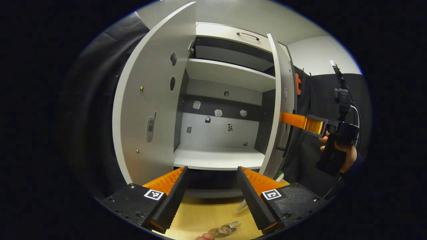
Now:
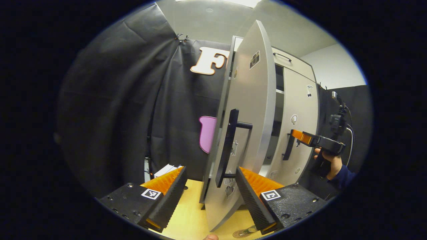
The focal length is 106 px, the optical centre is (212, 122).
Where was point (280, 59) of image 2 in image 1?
[245, 37]
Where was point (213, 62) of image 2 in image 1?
hidden
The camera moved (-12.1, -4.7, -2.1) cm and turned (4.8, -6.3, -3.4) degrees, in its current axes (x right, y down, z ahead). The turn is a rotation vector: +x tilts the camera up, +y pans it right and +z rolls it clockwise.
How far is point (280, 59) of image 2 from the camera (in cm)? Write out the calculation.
Same point in image 1: (245, 37)
Lens distortion: too large to triangulate
Estimated depth ≈ 35.6 cm
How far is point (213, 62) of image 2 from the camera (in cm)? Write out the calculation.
Same point in image 1: hidden, so can't triangulate
Estimated depth ≈ 63.0 cm
